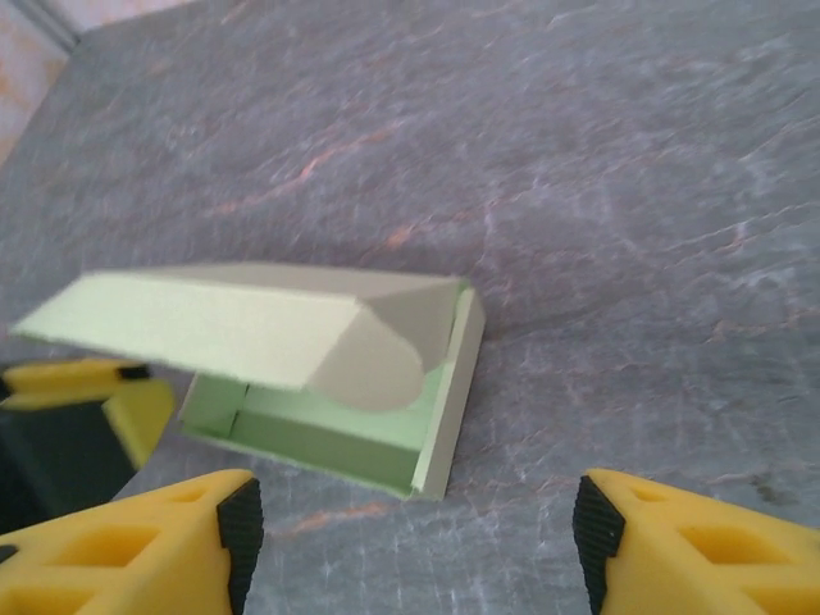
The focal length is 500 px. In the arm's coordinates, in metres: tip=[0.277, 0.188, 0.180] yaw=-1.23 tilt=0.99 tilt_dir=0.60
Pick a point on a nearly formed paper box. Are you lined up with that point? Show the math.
Nearly formed paper box: pixel (331, 370)
Going straight down, the gripper lands at: (546, 535)
Offset right in the picture ≈ -0.038 m
Offset up in the picture ≈ 0.038 m
Picture right, in the arm's axes = (cos(yaw), sin(yaw)) = (cos(-1.23), sin(-1.23)) = (0.334, -0.942)
Picture up, in the arm's axes = (-sin(yaw), cos(yaw)) = (0.942, 0.334)
Move = offset right × picture right + offset up × picture up = -0.038 × (0.334, -0.942) + 0.038 × (0.942, 0.334) = (0.023, 0.048) m
Goal = tip + move = (0.277, 0.188) + (0.023, 0.048) = (0.300, 0.236) m
Length of the move = √(0.023² + 0.048²) = 0.053 m
Lined up (within 0.02 m)? 0.053 ≥ 0.02, so no
